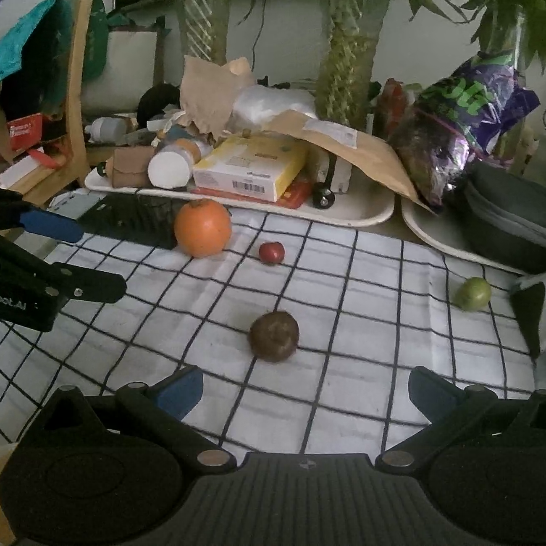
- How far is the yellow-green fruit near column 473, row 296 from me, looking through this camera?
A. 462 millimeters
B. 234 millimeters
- B. 234 millimeters
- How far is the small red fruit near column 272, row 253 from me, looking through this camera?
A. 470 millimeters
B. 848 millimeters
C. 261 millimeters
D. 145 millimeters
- C. 261 millimeters
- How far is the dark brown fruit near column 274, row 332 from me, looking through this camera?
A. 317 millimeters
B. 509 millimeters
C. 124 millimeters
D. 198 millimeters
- D. 198 millimeters
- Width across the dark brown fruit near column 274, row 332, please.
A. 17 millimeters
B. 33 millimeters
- B. 33 millimeters
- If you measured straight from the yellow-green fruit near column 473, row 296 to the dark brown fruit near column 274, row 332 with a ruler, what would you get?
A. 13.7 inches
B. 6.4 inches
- B. 6.4 inches
